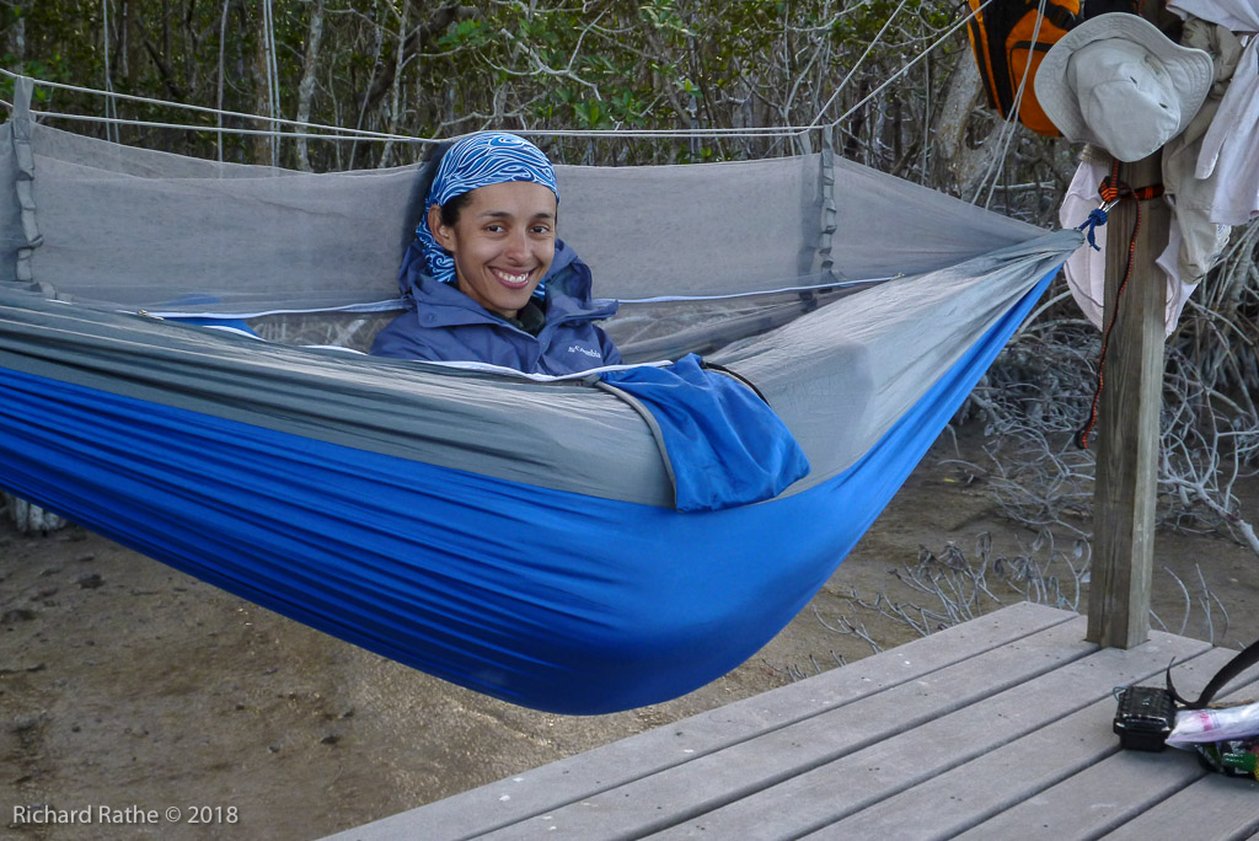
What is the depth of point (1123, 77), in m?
1.837
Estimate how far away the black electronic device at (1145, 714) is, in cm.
184.9
